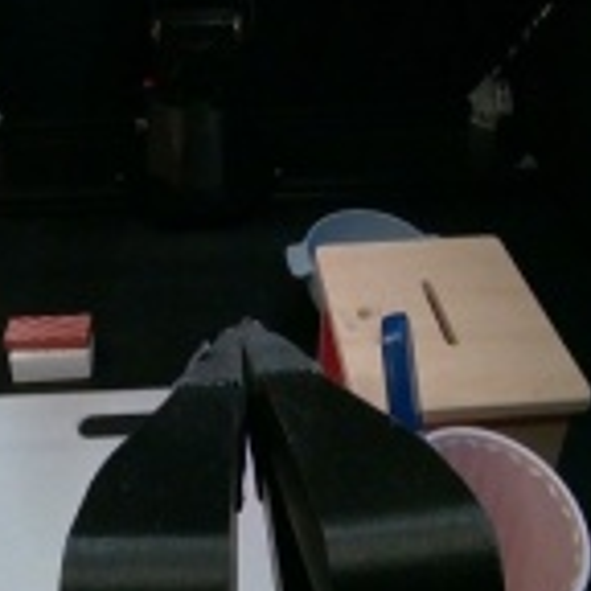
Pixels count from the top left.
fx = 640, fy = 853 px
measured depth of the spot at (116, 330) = 60.4 cm
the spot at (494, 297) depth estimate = 51.3 cm
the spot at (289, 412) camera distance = 10.2 cm
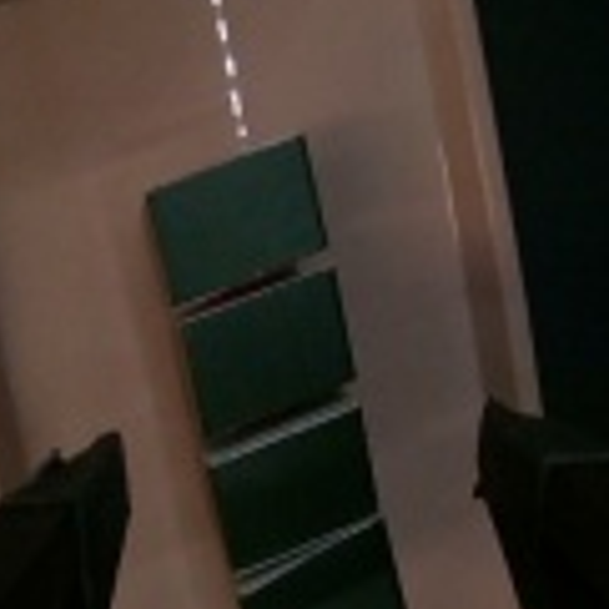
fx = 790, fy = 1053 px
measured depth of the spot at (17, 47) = 19.8 cm
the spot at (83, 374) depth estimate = 20.2 cm
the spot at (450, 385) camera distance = 22.6 cm
